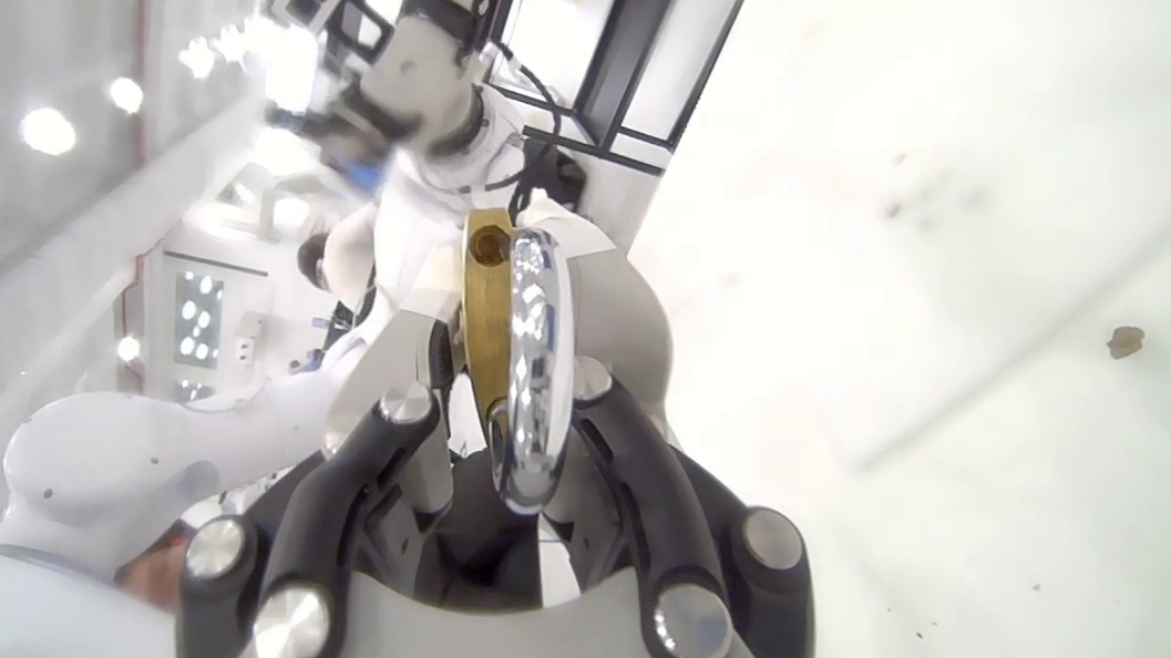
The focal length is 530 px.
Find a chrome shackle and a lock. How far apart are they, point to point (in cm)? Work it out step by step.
Chrome shackle: at (535, 356), depth ≈ 8.1 cm
Lock: at (483, 309), depth ≈ 10.2 cm
Difference in the image plane ≈ 1.1 cm
Depth difference = 10.2 − 8.1 = 2.1 cm
Total distance = √(difference in the image plane² + depth difference²) = √(1.1² + 2.1²) = 2.4 cm
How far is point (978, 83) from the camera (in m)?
0.28
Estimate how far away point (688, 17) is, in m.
1.66
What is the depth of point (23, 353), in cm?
382.0
